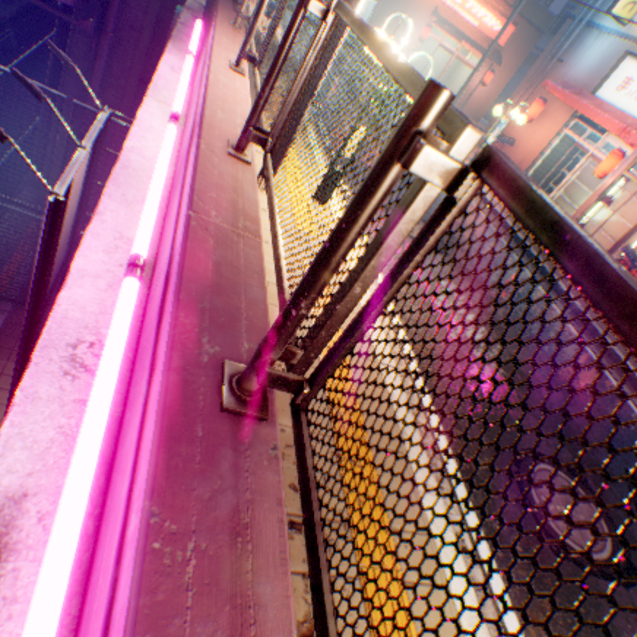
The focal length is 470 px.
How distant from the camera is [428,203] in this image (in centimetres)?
156

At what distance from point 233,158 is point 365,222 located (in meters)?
2.58

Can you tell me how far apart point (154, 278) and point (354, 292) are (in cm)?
219

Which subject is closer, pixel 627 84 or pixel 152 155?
pixel 152 155

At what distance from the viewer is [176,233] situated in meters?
2.99

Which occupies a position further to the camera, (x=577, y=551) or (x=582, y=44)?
(x=582, y=44)

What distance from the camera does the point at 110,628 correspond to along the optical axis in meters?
1.29

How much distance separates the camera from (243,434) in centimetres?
177

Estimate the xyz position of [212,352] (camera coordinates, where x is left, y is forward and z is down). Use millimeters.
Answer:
(463, 2016, 153)

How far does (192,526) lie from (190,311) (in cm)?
101

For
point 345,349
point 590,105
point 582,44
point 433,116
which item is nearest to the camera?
point 433,116

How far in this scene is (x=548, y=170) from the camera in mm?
19840

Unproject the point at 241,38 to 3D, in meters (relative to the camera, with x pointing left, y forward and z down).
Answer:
(1.17, 7.22, -4.18)

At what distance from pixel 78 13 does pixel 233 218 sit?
10864mm

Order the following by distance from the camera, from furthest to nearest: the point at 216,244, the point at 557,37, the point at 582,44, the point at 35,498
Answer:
the point at 557,37 > the point at 582,44 > the point at 216,244 > the point at 35,498

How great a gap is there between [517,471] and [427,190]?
13.9ft

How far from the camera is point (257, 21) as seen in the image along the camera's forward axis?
537cm

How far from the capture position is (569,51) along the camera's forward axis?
19.7m

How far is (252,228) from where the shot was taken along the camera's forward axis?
119 inches

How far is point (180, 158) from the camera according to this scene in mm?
4892

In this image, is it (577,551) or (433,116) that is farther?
(433,116)

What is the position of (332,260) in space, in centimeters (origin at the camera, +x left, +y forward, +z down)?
(-4, 152, -18)

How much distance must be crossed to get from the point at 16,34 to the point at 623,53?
26031 mm
